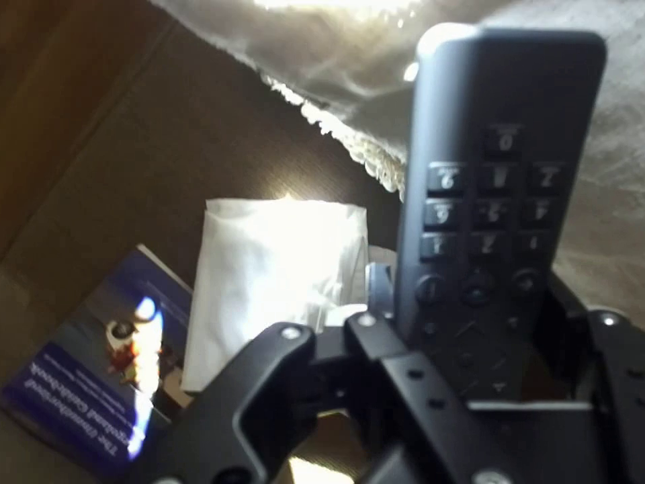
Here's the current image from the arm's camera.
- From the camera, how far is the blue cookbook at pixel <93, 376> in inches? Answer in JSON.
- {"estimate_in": 21.5}
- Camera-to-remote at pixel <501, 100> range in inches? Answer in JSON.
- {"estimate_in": 4.4}
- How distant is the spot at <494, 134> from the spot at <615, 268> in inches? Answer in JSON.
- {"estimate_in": 5.3}
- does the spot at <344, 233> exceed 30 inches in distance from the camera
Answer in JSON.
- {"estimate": false}
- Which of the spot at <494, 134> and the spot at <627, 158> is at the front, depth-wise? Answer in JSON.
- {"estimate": "spot at <494, 134>"}
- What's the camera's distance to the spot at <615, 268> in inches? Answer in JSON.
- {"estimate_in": 8.3}
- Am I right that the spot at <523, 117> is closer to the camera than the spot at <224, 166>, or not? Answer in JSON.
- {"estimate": true}
